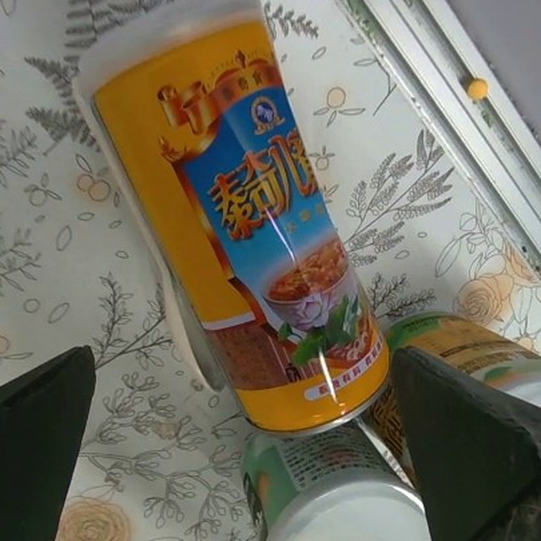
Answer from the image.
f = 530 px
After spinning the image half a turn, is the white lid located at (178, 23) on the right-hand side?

Yes.

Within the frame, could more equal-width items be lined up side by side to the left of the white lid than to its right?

No.

